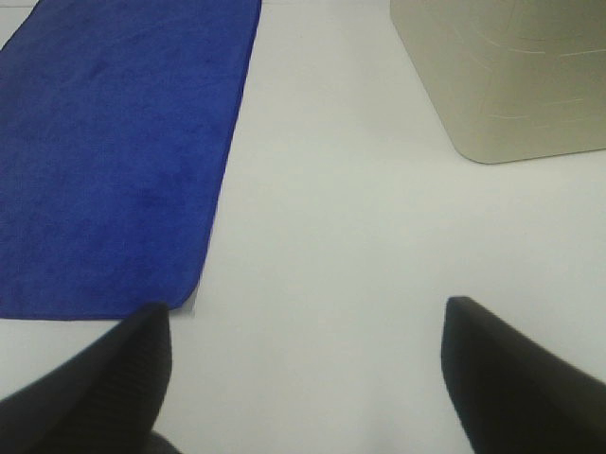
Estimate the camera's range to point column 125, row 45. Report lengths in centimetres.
Close to 41.9 centimeters.
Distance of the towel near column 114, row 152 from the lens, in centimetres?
35.1 centimeters from the camera.
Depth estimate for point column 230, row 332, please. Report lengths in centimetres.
27.6 centimeters from the camera.
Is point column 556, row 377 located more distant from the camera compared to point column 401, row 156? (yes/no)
No
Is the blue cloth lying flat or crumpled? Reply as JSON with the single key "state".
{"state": "flat"}
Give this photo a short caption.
Blue cloth on a white table
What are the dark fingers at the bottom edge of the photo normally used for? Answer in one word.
Gripping
